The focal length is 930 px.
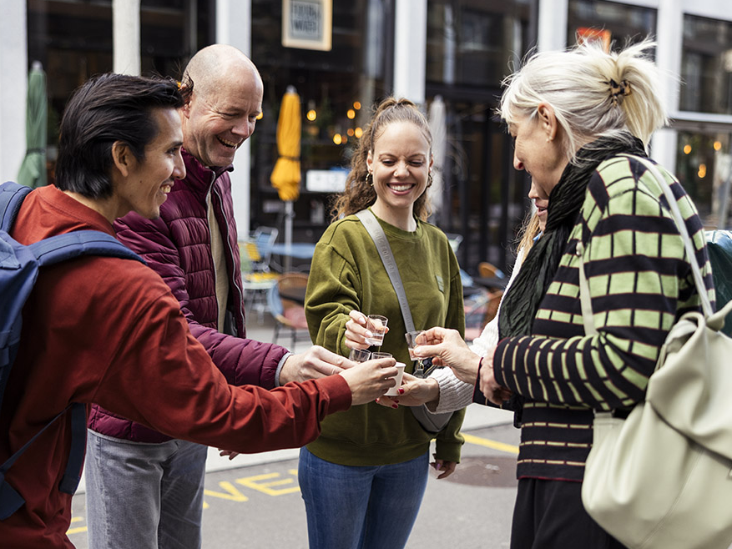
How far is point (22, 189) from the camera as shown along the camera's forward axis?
2.21 meters

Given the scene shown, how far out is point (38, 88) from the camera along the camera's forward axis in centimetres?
974

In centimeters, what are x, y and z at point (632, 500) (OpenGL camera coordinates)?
(55, -47, -192)

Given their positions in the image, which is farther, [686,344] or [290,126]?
[290,126]

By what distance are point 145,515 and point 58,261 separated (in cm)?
115

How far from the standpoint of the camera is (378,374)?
2.43 metres

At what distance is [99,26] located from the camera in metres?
11.5

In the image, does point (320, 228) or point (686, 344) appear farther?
point (320, 228)

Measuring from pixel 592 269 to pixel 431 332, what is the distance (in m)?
0.79

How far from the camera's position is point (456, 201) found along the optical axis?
51.0ft

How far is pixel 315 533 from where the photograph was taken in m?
3.11

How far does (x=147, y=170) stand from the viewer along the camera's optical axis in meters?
2.16

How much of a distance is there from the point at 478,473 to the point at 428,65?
962cm

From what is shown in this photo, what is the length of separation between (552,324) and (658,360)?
10.5 inches

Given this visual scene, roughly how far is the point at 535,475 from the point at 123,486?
1.28 metres

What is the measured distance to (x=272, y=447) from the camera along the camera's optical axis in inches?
86.5

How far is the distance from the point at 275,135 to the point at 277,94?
582 millimetres

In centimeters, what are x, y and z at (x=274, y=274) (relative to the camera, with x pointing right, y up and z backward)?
(-119, -1, -1199)

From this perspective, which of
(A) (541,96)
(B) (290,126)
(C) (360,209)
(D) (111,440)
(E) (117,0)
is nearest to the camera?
(A) (541,96)

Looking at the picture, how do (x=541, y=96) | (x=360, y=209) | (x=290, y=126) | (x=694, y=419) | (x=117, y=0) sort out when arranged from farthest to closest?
1. (x=290, y=126)
2. (x=117, y=0)
3. (x=360, y=209)
4. (x=541, y=96)
5. (x=694, y=419)

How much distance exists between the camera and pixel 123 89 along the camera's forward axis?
2.14 m

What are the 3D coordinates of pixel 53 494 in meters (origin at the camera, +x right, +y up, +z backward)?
(-0.70, -0.49, -2.07)

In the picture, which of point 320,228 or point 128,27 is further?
point 320,228
